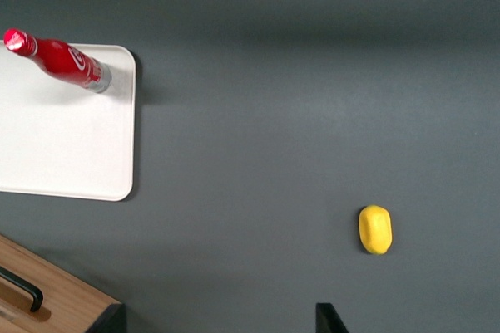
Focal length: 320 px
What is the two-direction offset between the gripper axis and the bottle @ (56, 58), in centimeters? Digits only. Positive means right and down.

(-23.1, -20.5)

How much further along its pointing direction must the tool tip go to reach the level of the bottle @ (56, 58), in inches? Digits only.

11.5

